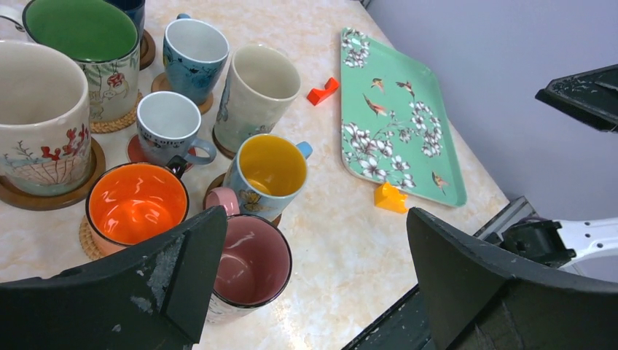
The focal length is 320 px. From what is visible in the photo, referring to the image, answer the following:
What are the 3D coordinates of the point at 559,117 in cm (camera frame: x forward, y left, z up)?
(69.8, -55.0, 12.9)

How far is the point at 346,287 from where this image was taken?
459mm

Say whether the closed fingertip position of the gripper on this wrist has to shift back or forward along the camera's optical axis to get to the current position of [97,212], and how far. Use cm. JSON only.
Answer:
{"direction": "forward", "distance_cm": 15.3}

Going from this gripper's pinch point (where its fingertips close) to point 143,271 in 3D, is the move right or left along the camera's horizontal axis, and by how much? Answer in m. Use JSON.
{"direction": "left", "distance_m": 0.043}

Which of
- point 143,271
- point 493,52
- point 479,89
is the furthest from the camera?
point 479,89

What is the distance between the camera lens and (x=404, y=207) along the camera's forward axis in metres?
0.576

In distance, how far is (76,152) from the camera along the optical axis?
304mm

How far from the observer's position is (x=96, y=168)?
1.233 feet

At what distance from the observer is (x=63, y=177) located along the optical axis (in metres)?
0.320

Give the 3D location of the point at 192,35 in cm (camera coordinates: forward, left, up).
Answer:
(43.0, 16.8, 19.2)

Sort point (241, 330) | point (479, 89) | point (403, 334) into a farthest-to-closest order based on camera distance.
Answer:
point (479, 89), point (403, 334), point (241, 330)

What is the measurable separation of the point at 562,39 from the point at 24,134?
89.4 cm

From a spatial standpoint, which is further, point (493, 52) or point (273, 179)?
point (493, 52)

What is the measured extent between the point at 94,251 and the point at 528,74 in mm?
885

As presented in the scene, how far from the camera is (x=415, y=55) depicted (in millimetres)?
911

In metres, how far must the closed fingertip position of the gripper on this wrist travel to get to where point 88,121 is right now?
0.270

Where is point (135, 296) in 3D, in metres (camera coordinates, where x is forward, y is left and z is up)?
(0.075, 0.043, -0.029)

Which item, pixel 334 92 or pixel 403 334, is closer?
pixel 403 334

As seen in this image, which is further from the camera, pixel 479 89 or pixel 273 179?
pixel 479 89

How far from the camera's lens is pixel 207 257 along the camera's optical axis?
0.405ft

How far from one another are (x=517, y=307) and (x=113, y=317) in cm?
8.7

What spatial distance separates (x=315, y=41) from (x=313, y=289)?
1.800 feet

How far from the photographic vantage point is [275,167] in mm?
406

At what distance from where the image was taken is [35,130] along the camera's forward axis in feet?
0.803

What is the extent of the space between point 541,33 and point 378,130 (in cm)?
42.1

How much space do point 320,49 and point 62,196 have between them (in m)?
0.569

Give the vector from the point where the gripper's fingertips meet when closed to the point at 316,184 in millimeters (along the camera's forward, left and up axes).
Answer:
(378, -4, 3)
